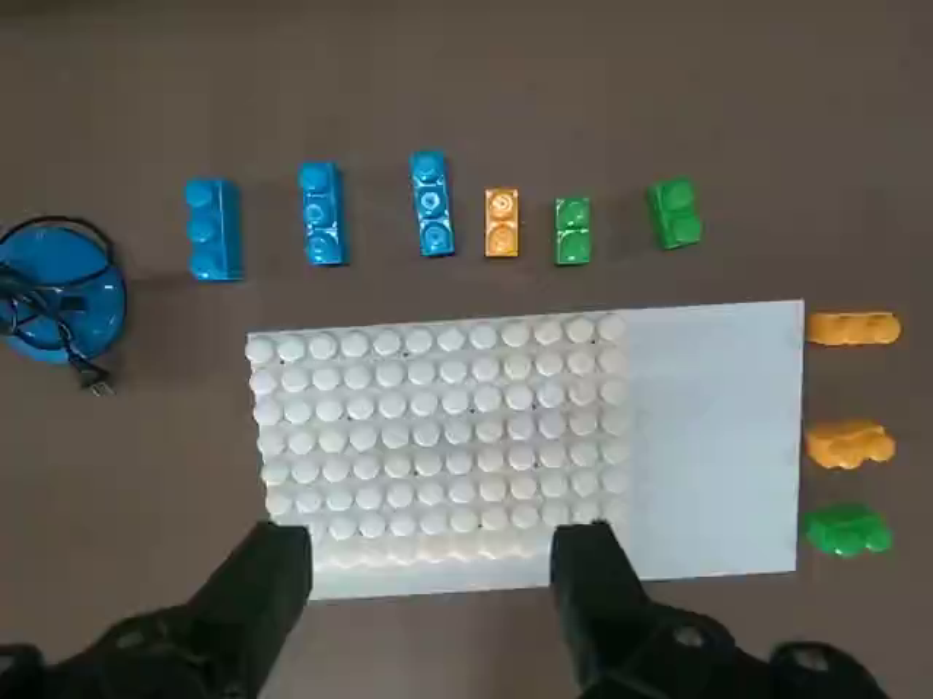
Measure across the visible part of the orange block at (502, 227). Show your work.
Actual size ≈ 6.1 cm
Endpoints: (502, 188), (502, 255)
Size in pixels = 255 − 188 = 67 px
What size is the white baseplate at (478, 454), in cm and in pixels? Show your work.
Actual size ≈ 55.7 cm
Endpoints: (262, 468), (798, 434)
Size in pixels = √((798 − 262)² + (468 − 434)²) = 537 px
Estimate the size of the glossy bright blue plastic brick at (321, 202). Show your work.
Actual size ≈ 9.1 cm
Endpoints: (318, 163), (327, 264)
Size in pixels = √((327 − 318)² + (264 − 163)²) = 101 px
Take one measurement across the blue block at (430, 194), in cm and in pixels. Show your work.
Actual size ≈ 9.4 cm
Endpoints: (425, 151), (439, 255)
Size in pixels = √((439 − 425)² + (255 − 151)²) = 105 px
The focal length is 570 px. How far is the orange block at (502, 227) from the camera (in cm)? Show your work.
Depth = focal length × actual size ÷ size in pixels = 570 × 6.1 ÷ 67 = 51.9 cm
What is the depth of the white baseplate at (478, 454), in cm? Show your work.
Depth = focal length × actual size ÷ size in pixels = 570 × 55.7 ÷ 537 = 59.1 cm
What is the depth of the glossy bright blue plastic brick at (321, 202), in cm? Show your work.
Depth = focal length × actual size ÷ size in pixels = 570 × 9.1 ÷ 101 = 51.4 cm
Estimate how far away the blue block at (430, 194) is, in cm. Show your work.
Depth = focal length × actual size ÷ size in pixels = 570 × 9.4 ÷ 105 = 51.0 cm
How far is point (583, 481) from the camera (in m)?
0.58
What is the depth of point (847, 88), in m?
0.55
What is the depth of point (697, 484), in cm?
59.6
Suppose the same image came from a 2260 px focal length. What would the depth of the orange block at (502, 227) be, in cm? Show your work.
Depth = focal length × actual size ÷ size in pixels = 2260 × 6.1 ÷ 67 = 205.8 cm
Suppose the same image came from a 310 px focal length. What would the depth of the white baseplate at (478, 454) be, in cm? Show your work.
Depth = focal length × actual size ÷ size in pixels = 310 × 55.7 ÷ 537 = 32.2 cm
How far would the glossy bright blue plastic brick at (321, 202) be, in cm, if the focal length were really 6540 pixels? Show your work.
Depth = focal length × actual size ÷ size in pixels = 6540 × 9.1 ÷ 101 = 589.2 cm
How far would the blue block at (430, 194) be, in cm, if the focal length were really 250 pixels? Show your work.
Depth = focal length × actual size ÷ size in pixels = 250 × 9.4 ÷ 105 = 22.4 cm
